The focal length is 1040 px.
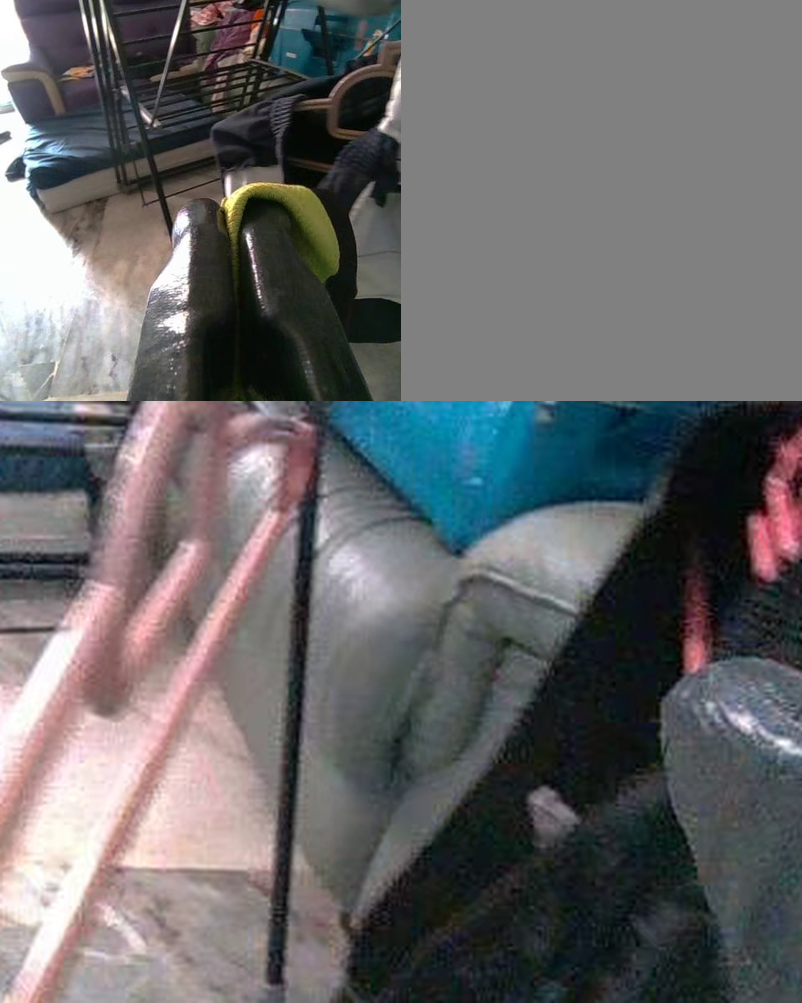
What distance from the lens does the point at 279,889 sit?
0.99 metres

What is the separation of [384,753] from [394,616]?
0.13m

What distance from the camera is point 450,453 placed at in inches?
35.72

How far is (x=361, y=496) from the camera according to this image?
98.1 cm

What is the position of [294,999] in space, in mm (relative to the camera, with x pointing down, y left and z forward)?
(287, 105, 1018)

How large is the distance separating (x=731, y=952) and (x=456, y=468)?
0.84 m

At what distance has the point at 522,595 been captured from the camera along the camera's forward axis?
791mm

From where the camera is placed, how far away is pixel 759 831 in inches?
3.47

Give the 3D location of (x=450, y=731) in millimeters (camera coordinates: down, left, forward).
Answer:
(23, -39, 880)

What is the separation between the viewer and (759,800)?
88 millimetres

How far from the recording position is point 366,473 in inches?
39.95

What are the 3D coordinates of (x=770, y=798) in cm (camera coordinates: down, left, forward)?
(0.7, -2.8, 8.6)

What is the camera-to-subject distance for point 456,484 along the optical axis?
0.91 m

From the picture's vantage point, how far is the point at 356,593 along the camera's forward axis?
913 mm
